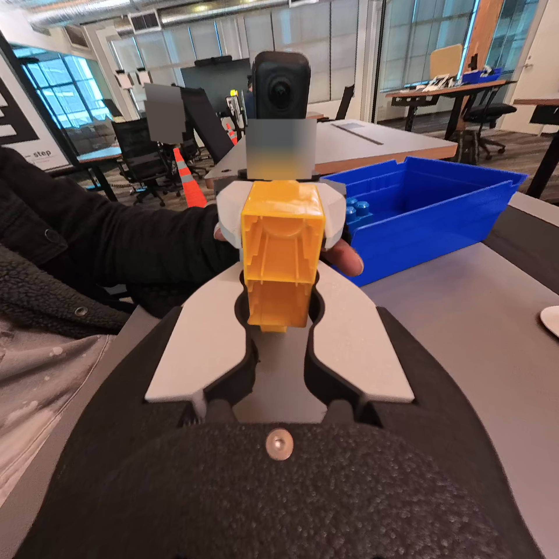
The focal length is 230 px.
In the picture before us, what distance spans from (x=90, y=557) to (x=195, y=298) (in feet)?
0.233

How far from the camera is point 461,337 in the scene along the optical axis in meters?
0.252

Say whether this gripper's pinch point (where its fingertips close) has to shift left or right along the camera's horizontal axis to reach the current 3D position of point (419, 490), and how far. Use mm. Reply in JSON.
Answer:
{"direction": "right", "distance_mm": 26}

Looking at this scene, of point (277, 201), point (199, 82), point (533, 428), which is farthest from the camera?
point (199, 82)

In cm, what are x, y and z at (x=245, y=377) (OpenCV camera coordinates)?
(-1.0, 3.0, 7.3)

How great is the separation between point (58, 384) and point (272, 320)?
0.953ft

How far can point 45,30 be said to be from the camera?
420.7 cm

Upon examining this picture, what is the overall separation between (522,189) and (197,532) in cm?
327.0

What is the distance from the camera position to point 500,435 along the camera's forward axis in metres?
0.180

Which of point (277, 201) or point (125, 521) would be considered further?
point (277, 201)

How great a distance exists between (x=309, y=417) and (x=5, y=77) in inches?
37.74

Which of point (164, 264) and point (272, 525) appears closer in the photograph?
point (272, 525)

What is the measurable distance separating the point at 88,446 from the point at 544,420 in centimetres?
29.2

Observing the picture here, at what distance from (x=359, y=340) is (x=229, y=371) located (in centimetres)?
4.3

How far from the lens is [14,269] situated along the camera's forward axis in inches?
9.66

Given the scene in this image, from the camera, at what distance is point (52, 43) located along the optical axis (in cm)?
429.0

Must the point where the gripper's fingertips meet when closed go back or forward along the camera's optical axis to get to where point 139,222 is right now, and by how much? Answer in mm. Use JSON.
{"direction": "forward", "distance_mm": 201}

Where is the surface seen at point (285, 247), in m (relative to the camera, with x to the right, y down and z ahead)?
(0.002, -0.013, 0.095)

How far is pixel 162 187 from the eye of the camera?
138.78 inches

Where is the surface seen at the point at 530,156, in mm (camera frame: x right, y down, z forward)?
(3147, -1538, 2939)

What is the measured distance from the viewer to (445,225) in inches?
12.41

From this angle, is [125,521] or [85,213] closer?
[125,521]

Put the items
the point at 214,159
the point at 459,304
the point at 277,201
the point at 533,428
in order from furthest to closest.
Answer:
the point at 214,159 > the point at 459,304 > the point at 533,428 > the point at 277,201

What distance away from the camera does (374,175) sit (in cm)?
47.2

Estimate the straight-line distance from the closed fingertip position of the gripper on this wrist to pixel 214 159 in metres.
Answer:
1.023

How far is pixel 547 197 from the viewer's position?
2.024 m

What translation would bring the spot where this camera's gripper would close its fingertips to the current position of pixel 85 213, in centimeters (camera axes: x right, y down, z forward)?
(-27.7, -8.6, 19.1)
